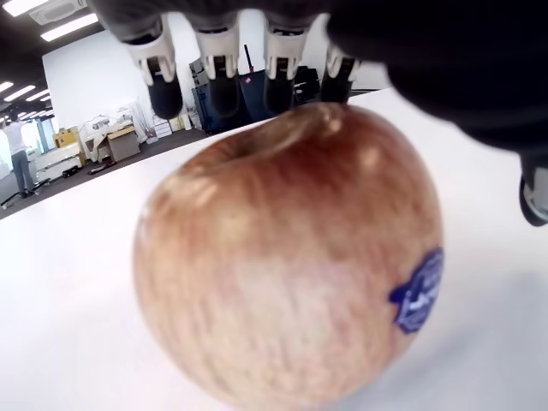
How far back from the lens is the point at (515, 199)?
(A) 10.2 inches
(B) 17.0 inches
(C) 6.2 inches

(C)

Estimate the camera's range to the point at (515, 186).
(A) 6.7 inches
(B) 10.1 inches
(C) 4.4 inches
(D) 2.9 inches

(A)

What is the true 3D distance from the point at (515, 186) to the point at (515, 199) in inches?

0.8 inches

